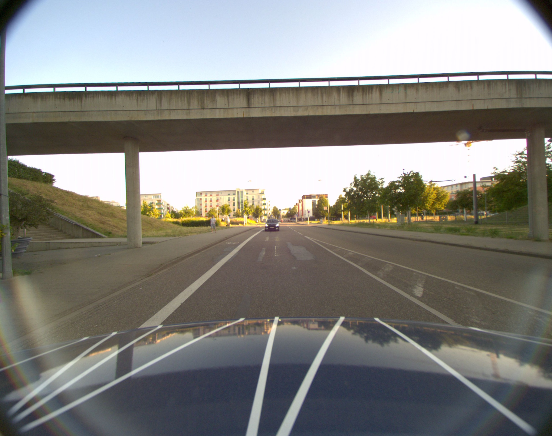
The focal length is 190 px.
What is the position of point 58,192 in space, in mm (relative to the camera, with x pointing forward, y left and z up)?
(19399, 21876, 2800)

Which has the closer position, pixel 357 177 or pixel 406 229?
pixel 406 229

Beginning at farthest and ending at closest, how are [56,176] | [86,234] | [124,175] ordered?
[56,176] > [86,234] > [124,175]

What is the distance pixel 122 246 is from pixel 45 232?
7533 millimetres

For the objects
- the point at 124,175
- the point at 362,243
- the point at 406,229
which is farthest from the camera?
the point at 406,229

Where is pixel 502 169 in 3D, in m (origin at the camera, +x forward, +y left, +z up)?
(23.58, -27.38, 6.13)

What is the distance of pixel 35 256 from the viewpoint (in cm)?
948

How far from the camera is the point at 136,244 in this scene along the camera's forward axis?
381 inches

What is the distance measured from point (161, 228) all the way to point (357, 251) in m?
22.8

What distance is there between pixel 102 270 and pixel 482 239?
1815 centimetres

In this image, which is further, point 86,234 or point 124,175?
point 86,234

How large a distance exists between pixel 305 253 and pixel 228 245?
4917mm

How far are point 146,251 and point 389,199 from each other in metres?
23.2

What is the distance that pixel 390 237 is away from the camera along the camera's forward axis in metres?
14.5

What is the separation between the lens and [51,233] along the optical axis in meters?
13.6

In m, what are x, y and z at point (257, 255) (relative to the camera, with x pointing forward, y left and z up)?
(8.71, 0.89, -1.57)

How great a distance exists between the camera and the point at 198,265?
274 inches

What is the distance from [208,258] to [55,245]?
34.1 ft

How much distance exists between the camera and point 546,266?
611 centimetres

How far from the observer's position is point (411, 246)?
10.4 m

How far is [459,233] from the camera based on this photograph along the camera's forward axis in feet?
47.5

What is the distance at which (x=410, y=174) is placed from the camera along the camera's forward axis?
19625 mm
